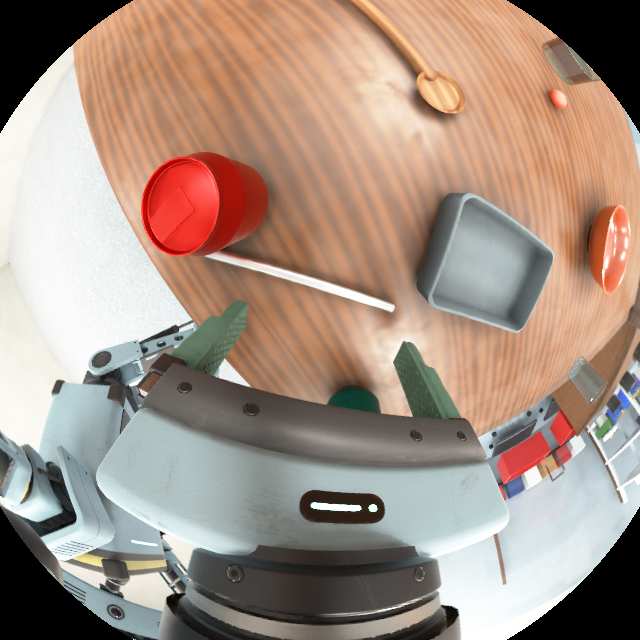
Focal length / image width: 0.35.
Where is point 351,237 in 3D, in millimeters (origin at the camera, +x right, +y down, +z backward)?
(21, -54, -139)

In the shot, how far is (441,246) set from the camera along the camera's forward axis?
116 millimetres

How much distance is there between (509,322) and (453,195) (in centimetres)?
12.3

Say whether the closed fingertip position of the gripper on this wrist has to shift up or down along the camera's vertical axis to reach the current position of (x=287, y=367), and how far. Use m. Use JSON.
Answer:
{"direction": "down", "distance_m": 0.033}

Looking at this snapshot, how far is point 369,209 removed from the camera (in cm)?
12.9

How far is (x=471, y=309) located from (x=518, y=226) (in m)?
0.07

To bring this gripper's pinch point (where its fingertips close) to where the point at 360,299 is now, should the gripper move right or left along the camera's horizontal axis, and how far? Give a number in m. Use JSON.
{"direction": "right", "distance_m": 0.024}

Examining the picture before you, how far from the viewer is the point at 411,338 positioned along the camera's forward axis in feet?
0.58

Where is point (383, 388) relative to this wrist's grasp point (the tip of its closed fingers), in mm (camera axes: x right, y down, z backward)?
(59, 57, -53)

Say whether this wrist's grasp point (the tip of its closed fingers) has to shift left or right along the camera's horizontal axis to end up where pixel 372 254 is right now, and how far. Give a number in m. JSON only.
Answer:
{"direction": "right", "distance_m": 0.032}

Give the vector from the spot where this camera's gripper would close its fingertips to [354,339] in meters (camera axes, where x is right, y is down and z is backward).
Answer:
(0.024, 0.006, -0.026)

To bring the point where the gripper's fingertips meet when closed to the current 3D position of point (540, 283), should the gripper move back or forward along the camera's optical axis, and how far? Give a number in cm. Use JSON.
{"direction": "back", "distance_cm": 3.5}

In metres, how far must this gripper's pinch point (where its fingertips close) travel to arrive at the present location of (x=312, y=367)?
0.05

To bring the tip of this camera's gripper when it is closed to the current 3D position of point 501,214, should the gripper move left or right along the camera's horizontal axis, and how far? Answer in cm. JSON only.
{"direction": "right", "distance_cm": 11.0}

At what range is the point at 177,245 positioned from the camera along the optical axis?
0.264 ft

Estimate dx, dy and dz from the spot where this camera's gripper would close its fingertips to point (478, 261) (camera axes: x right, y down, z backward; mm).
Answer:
(117, -54, 16)

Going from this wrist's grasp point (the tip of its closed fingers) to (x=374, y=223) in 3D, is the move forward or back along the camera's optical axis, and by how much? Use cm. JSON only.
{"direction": "back", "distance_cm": 1.9}

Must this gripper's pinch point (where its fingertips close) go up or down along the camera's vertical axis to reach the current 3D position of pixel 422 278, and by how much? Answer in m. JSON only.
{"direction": "up", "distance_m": 0.038}

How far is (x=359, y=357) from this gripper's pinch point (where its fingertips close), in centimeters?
5.1

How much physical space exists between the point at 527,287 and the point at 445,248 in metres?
0.11
